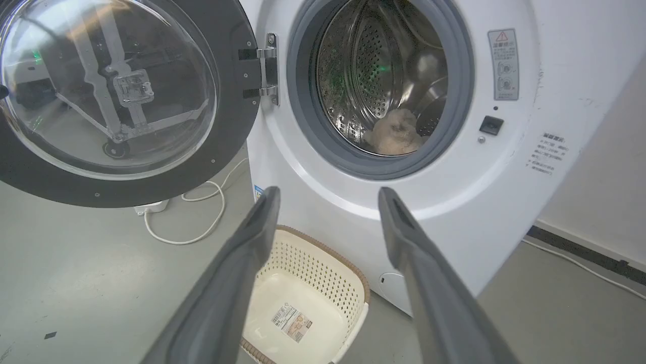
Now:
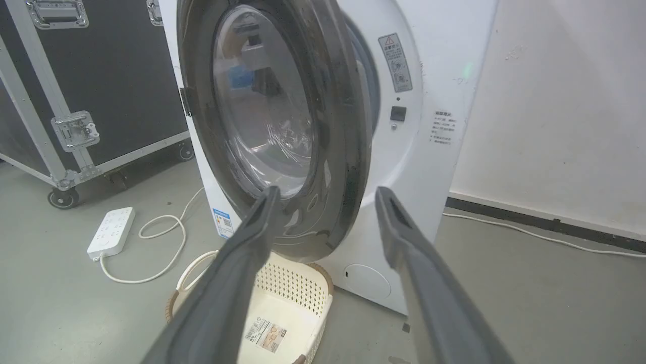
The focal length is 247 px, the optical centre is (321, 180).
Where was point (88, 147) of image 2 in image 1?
[142, 104]
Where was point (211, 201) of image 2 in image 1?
[252, 175]
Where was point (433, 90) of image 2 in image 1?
[548, 107]
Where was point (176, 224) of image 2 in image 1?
[217, 192]
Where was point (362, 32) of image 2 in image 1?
[468, 21]
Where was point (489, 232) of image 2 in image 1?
[542, 260]
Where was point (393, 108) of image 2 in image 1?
[487, 118]
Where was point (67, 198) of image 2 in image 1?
[120, 149]
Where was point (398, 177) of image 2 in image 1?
[474, 198]
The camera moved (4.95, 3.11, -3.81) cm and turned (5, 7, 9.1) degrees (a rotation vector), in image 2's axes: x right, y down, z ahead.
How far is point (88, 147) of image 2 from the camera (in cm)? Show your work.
Match in image 1: (142, 104)
Lens distortion: too large to triangulate
Depth ~ 92.1 cm
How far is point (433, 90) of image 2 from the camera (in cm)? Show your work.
Match in image 1: (548, 107)
Lens distortion: too large to triangulate
Depth ~ 33.7 cm
